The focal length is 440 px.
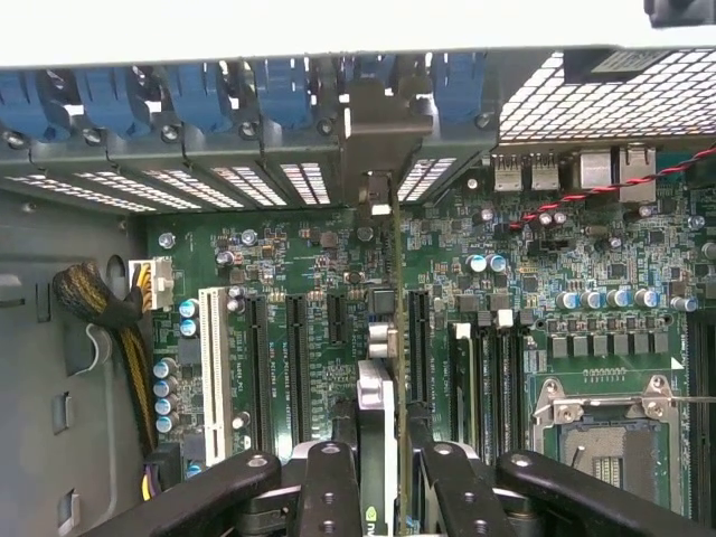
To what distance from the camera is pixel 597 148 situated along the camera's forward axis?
196 millimetres

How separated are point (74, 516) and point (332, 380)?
0.119 m

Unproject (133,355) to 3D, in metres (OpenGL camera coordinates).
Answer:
(-0.105, -0.038, -0.205)

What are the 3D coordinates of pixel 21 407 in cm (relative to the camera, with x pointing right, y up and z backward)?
(-11.2, -4.5, -14.5)

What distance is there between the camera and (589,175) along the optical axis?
0.197m

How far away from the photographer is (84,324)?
0.175 meters

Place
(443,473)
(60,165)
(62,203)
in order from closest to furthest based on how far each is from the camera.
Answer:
1. (443,473)
2. (60,165)
3. (62,203)

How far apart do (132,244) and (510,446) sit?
0.709 feet

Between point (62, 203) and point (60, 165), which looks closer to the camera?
point (60, 165)

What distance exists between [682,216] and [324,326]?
193 millimetres

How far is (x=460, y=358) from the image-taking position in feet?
0.677

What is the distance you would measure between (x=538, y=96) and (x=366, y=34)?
0.090 meters

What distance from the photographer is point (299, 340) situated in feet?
0.723

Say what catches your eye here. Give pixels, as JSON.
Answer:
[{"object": "gpu", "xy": [395, 335]}]

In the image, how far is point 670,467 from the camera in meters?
0.226

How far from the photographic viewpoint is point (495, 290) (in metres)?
0.224

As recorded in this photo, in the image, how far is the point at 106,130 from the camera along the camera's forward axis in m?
0.113
